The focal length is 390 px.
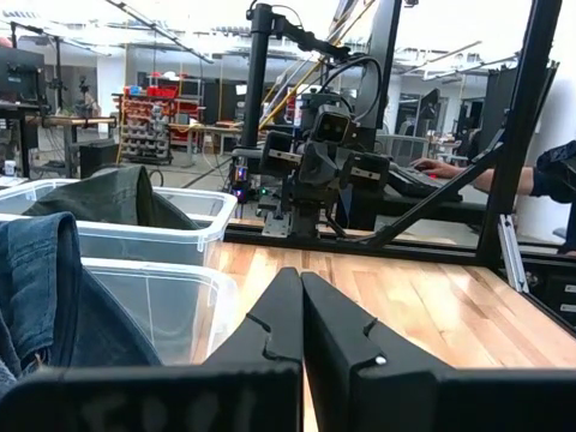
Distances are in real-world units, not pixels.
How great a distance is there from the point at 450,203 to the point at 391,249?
154mm

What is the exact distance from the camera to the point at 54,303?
0.228 metres

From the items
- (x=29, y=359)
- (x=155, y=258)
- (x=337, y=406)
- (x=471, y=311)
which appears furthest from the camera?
(x=471, y=311)

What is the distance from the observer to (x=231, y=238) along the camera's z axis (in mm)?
775

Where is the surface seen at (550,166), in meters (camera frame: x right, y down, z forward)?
(0.637, -0.121, 0.971)

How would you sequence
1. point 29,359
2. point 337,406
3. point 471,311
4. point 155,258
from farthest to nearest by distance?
point 471,311, point 155,258, point 29,359, point 337,406

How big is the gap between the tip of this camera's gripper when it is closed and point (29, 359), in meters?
0.187

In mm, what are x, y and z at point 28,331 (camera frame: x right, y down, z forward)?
(-150, 67, 214)

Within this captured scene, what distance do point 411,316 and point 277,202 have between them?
1.229 ft

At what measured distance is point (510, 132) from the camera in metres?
0.726

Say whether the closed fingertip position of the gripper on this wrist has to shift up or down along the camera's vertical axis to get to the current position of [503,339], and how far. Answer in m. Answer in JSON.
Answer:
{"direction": "down", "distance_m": 0.141}

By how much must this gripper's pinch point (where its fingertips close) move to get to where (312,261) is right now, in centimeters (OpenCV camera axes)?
(3.9, 6.3, 60.8)

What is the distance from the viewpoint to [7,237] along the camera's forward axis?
24.3 centimetres

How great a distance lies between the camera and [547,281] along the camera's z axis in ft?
2.552

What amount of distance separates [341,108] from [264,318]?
1.850 feet

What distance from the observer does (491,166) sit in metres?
0.746

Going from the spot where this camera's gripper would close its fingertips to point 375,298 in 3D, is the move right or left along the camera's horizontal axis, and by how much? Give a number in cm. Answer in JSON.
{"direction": "right", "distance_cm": 12.6}

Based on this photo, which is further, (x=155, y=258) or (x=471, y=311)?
(x=471, y=311)

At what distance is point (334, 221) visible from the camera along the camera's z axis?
0.799 meters

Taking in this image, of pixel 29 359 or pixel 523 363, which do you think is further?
pixel 523 363

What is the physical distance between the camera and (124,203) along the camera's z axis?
46.1 cm

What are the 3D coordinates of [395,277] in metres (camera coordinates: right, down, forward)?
(0.185, 0.107, 0.680)

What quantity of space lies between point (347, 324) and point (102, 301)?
0.228 meters

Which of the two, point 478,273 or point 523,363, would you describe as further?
point 478,273

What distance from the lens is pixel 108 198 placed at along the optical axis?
18.36 inches

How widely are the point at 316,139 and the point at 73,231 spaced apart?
0.409 meters

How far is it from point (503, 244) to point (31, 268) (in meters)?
0.756
